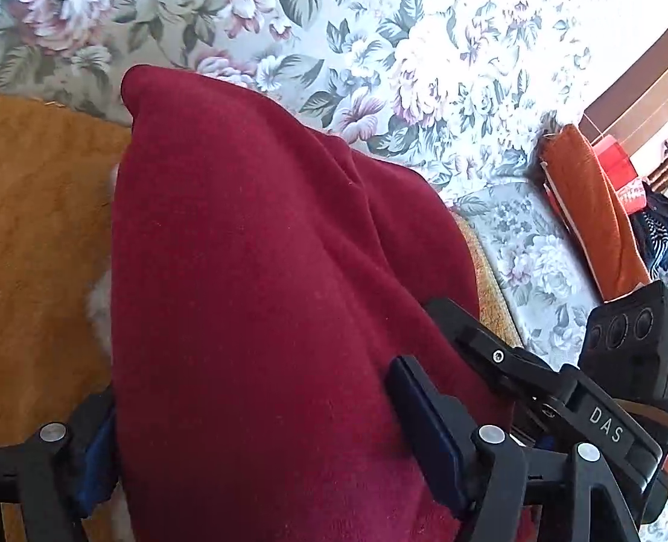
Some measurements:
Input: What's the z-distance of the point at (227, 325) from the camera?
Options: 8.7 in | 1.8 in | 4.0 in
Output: 4.0 in
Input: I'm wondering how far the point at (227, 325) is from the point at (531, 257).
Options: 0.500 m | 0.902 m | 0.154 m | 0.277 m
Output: 0.500 m
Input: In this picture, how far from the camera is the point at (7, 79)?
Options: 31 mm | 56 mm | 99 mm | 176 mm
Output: 176 mm
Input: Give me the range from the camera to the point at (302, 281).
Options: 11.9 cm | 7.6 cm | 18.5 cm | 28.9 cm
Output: 11.9 cm
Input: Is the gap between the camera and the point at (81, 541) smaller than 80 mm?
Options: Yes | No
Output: Yes
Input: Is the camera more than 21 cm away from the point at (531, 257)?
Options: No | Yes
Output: Yes
